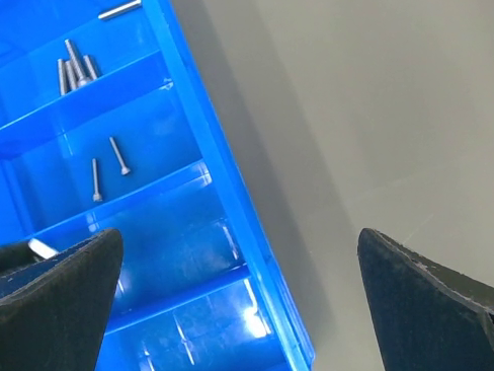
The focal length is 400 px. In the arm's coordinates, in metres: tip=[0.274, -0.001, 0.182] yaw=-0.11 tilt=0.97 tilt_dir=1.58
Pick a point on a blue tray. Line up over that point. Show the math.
Blue tray: pixel (207, 343)
Where the gripper would land: (278, 224)
Offset right in the image ≈ -0.057 m
Offset up in the image ≈ -0.096 m
Image right, in the arm's axes = (cos(yaw), sin(yaw)) = (cos(-0.11), sin(-0.11)) = (0.994, -0.110)
Image up, in the arm's axes = (-sin(yaw), cos(yaw)) = (0.110, 0.994)
Move = offset right × image right + offset up × image up = -0.057 × (0.994, -0.110) + (-0.096) × (0.110, 0.994) = (-0.067, -0.089) m
Goal = tip + move = (0.274, -0.001) + (-0.067, -0.089) = (0.207, -0.090) m
Length of the move = √((-0.067)² + (-0.089)²) = 0.111 m
Lined up before moving (within 0.02 m)? 0.111 ≥ 0.02, so no
